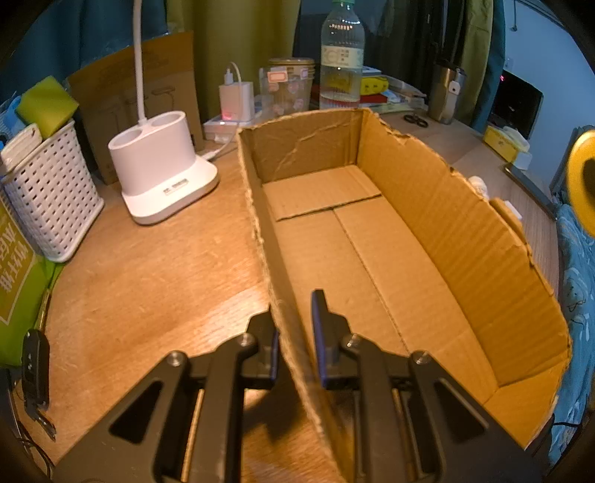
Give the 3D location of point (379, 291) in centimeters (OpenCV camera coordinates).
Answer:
(5.6, 3.3, 14.2)

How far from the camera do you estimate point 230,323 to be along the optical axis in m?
0.13

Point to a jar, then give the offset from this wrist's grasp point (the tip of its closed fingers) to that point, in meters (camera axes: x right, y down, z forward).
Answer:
[288, 87], offset (-0.007, -0.222, 0.103)

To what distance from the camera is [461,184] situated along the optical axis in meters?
0.11

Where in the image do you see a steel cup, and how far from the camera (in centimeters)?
[446, 93], 34.9 centimeters

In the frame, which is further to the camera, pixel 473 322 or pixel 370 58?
pixel 370 58

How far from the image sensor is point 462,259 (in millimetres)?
124

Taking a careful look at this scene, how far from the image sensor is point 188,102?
0.23 metres

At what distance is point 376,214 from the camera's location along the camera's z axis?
0.612ft

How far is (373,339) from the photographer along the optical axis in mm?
122

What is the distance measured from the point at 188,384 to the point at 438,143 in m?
0.47

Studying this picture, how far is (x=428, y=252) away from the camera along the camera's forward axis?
0.518ft

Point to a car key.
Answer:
(35, 368)

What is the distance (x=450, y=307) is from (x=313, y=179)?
0.17m

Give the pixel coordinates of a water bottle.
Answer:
(342, 56)

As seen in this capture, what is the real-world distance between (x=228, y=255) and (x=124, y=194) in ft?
0.49

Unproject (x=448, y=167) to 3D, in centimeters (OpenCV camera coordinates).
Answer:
(10.3, -5.0, 12.2)

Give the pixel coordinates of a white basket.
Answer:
(52, 201)

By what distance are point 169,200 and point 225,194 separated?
0.182 ft

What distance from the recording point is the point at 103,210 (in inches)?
7.63

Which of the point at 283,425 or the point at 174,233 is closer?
the point at 283,425

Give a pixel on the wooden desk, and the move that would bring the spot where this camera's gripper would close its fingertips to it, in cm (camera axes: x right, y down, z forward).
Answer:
(149, 282), offset (-10.8, -0.4, 1.3)

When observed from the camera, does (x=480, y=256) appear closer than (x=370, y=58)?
Yes
